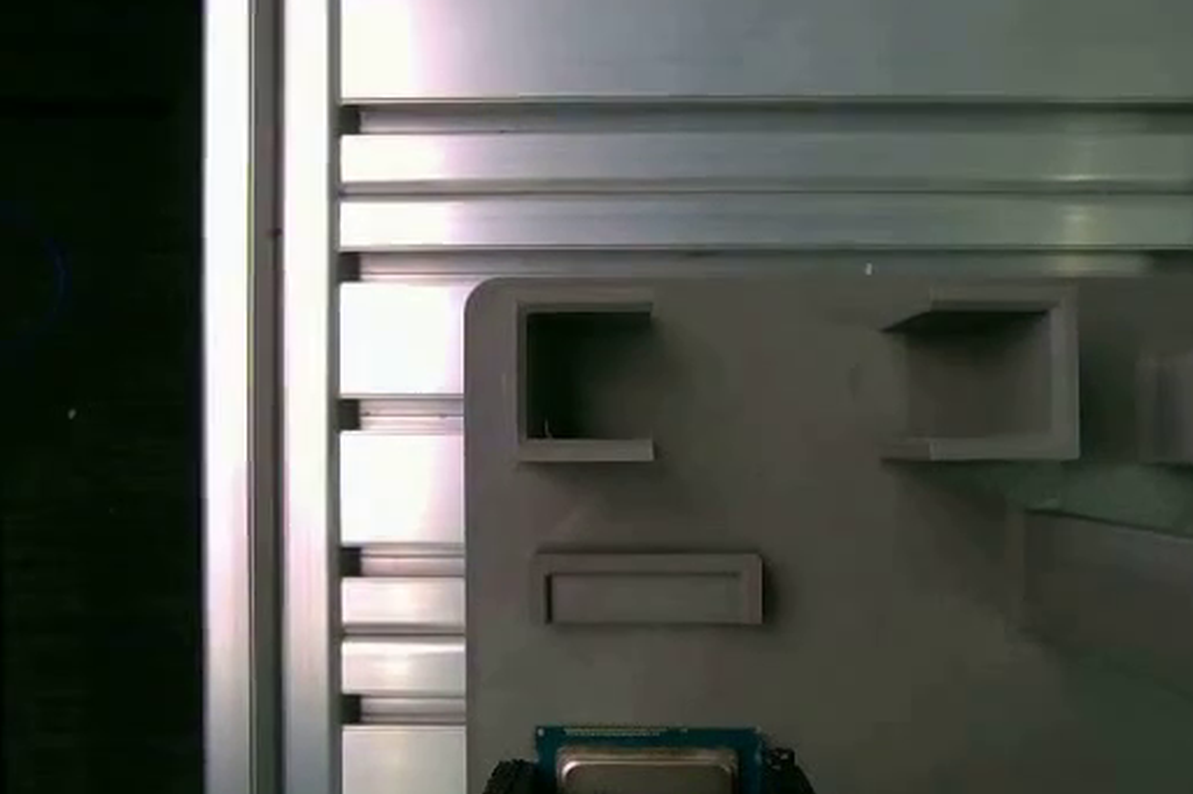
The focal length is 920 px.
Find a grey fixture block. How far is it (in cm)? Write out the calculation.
Location: (581, 587)
Opposite edges: (534, 589), (760, 589)
Apparent size = 760 - 534 = 226 px
True size: about 5.6 cm
Distance from the camera = focal length * true size / apparent size = 920 * 5.6 / 226 = 22.8 cm
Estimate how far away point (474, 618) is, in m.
0.24
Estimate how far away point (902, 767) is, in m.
0.24
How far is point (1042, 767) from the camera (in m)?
0.24
